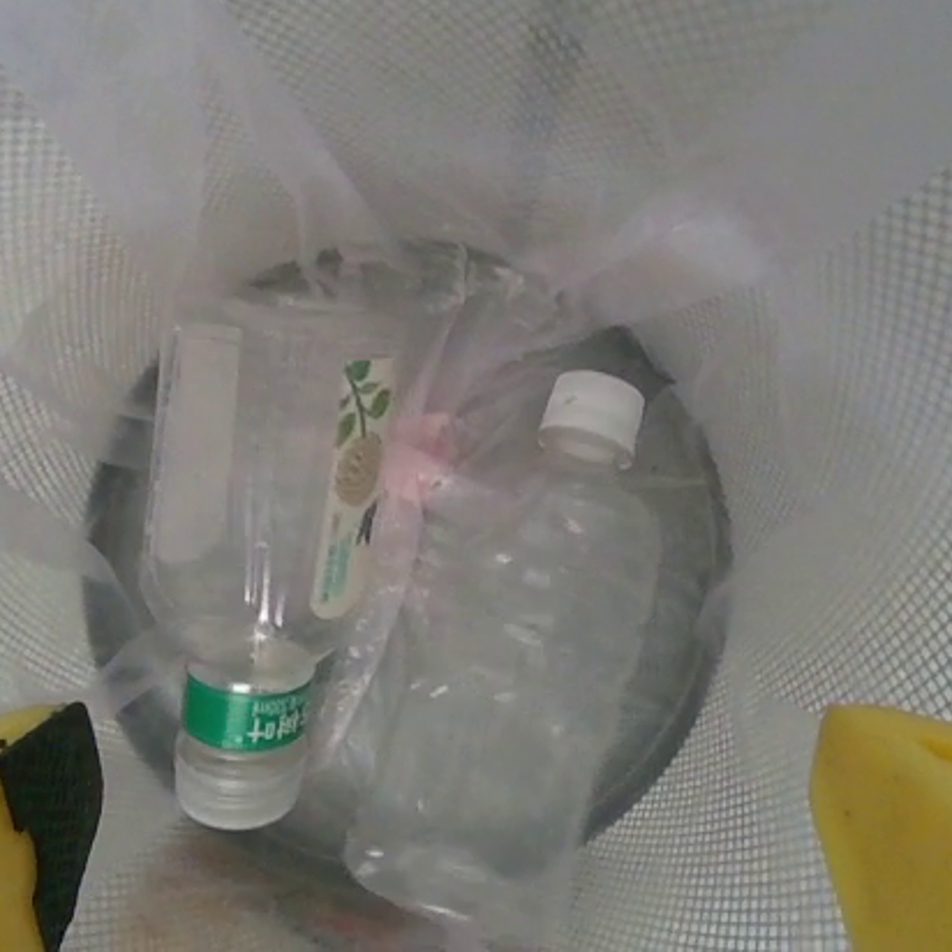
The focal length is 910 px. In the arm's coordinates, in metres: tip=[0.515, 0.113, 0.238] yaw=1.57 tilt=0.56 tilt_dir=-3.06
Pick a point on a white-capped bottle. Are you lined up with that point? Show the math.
White-capped bottle: pixel (518, 641)
Spot straight below the gripper: (479, 579)
Offset right in the image: about 0.013 m
Offset up in the image: about -0.021 m
Image right, in the arm's axes = (cos(yaw), sin(yaw)) = (cos(1.57), sin(1.57)) = (0.001, 1.000)
Image up, in the arm's axes = (-sin(yaw), cos(yaw)) = (-1.000, 0.001)
Move = offset right * image right + offset up * image up = 0.013 * (0.001, 1.000) + (-0.021) * (-1.000, 0.001) = (0.021, 0.013) m
Goal = tip + move = (0.515, 0.113) + (0.021, 0.013) = (0.536, 0.126) m
Distance to move = sqrt(0.021^2 + 0.013^2) = 0.025 m
Lined up (within 0.02 m)? 0.025 >= 0.02, so no
